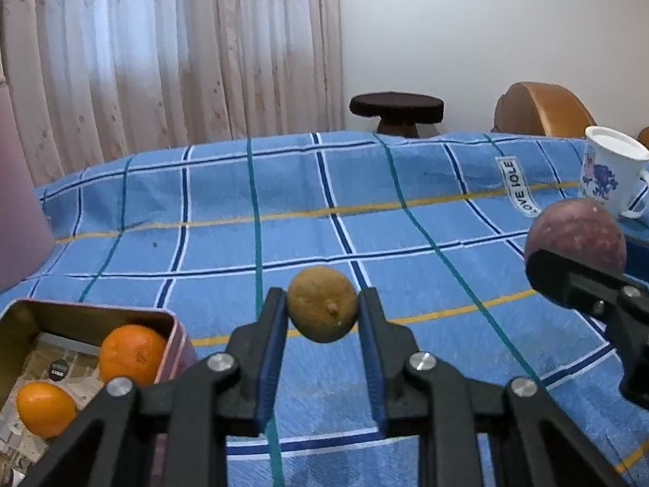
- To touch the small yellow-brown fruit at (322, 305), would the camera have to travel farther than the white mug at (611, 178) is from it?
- no
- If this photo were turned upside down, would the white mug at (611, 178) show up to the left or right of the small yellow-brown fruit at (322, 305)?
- left
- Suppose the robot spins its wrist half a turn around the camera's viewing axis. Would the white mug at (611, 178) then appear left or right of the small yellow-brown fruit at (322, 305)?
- left
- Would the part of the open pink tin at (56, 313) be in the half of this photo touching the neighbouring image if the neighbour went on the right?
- no
